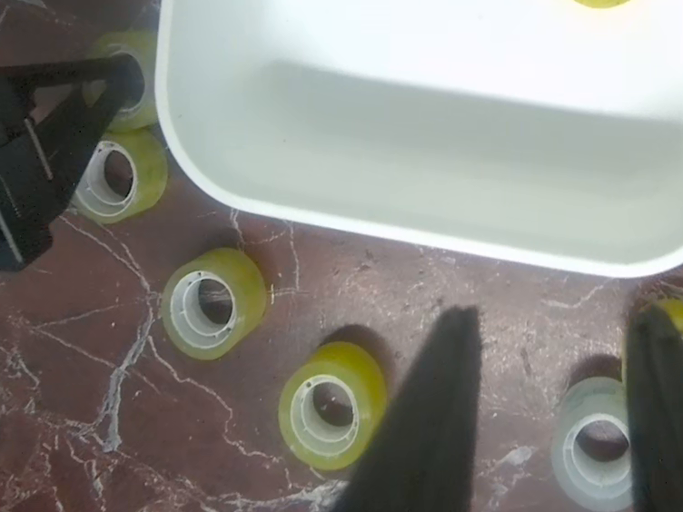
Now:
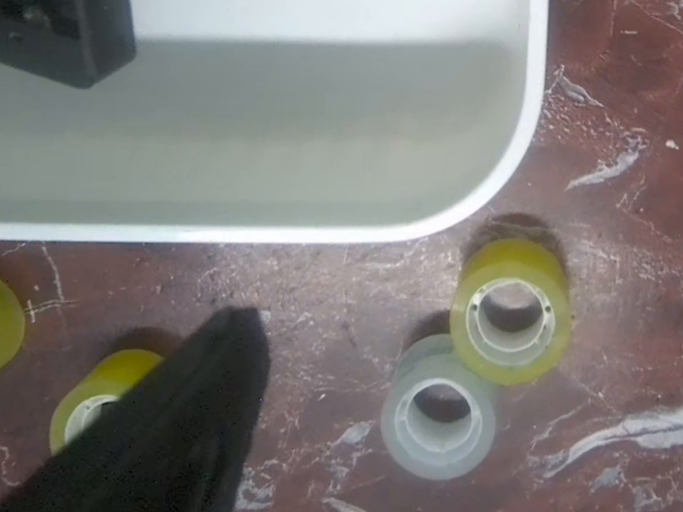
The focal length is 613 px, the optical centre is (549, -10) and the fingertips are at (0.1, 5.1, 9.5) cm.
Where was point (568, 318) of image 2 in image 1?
out of view
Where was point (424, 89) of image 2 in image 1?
[621, 158]
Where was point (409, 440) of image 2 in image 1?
[573, 470]
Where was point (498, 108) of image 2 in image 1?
out of view
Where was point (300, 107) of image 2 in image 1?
[517, 156]
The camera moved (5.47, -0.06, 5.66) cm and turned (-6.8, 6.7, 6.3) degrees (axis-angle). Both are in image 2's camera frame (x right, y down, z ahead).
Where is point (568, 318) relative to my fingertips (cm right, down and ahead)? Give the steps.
Match in image 1: out of view, so can't triangulate
Depth: about 24.5 cm
Right of the camera: about 0.8 cm
Down from the camera: about 12.3 cm
Offset = (right, down, depth) - fingertips = (0.8, 12.3, 24.5) - (0.1, 5.1, 9.5) = (0.7, 7.2, 15.0) cm
Is that point where the fingertips would close? no
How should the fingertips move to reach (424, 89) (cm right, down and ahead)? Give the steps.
Match in image 1: (621, 158)
Lens distortion: small
Without the rotation = (621, 158) rotated by (6.8, -6.7, -6.3) degrees = (562, 76)
Shift in x = 562 - 424 = 138 px
Pixels from centre = 562 - 549 = 13 px
Depth = (focal length * move right - pixels from centre * move ahead) / shift = (613 * 5.47 - 13 * 5.66) / 138 = (3353.11 - 73.58) / 138 = 3279.53 / 138 = 23.8 cm
Right of the camera: about -4.8 cm
Down from the camera: about 3.6 cm
Offset = (right, down, depth) - fingertips = (-4.8, 3.6, 23.8) - (0.1, 5.1, 9.5) = (-4.9, -1.5, 14.3) cm
Is that point where the fingertips would close? no
